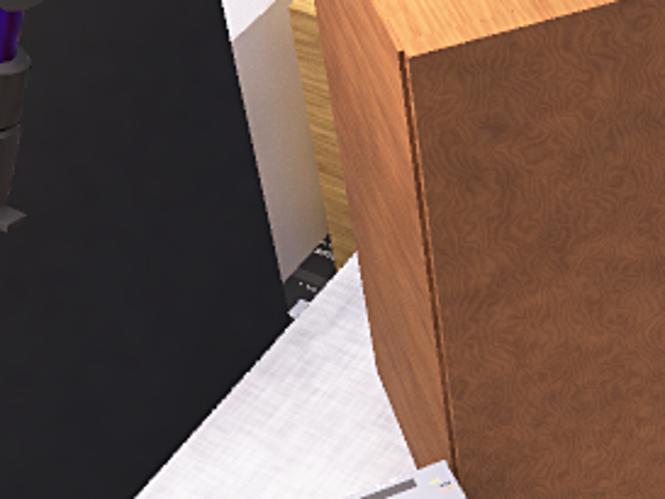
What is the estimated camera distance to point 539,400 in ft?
3.789

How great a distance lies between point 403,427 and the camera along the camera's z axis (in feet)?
4.588

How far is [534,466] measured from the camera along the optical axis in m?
1.199

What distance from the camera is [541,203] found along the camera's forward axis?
1.038m

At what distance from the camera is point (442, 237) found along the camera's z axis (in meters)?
1.034

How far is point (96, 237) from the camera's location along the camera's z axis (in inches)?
69.12
